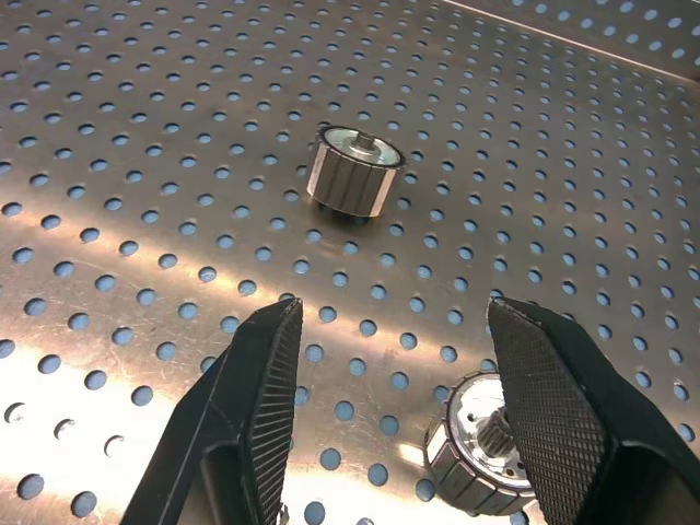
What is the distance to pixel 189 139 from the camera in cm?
23.8

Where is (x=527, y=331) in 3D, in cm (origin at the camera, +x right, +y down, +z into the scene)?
(3.5, 1.3, 8.3)

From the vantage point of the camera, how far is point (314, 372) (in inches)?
7.21

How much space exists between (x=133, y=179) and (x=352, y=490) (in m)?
0.179

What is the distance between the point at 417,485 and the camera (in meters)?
0.167

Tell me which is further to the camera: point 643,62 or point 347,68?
point 643,62

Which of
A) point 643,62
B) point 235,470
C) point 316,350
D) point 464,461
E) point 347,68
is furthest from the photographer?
point 643,62

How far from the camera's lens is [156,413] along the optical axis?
0.162 metres

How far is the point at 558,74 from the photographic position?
1.154ft

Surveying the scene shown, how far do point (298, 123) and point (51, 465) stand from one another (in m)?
0.205

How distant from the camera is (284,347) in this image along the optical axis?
0.269 feet

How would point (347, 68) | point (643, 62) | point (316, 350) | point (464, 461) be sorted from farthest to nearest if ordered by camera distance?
point (643, 62) → point (347, 68) → point (316, 350) → point (464, 461)

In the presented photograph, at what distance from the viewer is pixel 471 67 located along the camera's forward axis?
332mm

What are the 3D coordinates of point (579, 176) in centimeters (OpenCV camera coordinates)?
(15.5, -5.7, 28.6)

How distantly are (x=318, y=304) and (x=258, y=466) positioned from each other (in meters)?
0.136

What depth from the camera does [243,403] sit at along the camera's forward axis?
0.064 meters

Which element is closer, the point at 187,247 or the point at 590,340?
the point at 590,340

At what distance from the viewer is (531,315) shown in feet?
0.273

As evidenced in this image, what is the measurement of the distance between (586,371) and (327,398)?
0.125m

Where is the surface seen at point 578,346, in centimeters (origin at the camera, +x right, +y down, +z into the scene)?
(4.0, 1.4, 7.4)

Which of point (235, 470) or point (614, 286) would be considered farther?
point (614, 286)

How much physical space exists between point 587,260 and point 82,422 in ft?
0.850

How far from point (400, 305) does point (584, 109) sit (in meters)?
0.243
